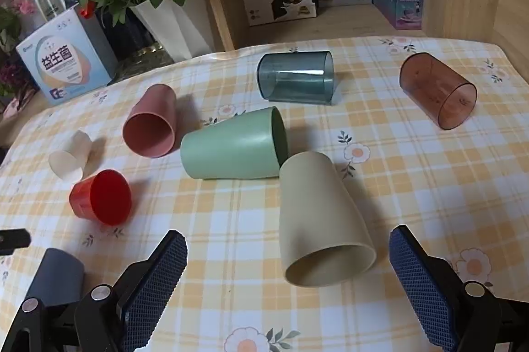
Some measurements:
Stretching a string straight from the camera to each, which of the beige cup at pixel column 329, row 232 or the red cup at pixel column 102, row 198 needs more string?
1: the beige cup
2: the red cup
2
If the translucent brown cup at pixel column 438, row 88 were pushed to the left in the image, would it end up nearer the photo's centre?
1: yes
2: no
1
Counting pixel rows from the top of the image, which of the translucent brown cup at pixel column 438, row 88 or the green cup at pixel column 245, row 146 has the lower row index?
1: the green cup
2: the translucent brown cup
2
Viewing this photo upside down, on which side of the translucent brown cup at pixel column 438, row 88 does the red cup at pixel column 102, row 198 appear: left or right?
1: left
2: right
2
In a NumPy image array indexed as img[row, col] with row 0 at the top, is the row index of the green cup at pixel column 245, row 146 larger than that of the translucent brown cup at pixel column 438, row 88?
1: yes
2: no
1
To push the beige cup at pixel column 329, row 232 toward the green cup at pixel column 245, row 146, which side of the beige cup at pixel column 329, row 232 does my hand go on, left or right, from the camera's view?
1: left
2: right
2
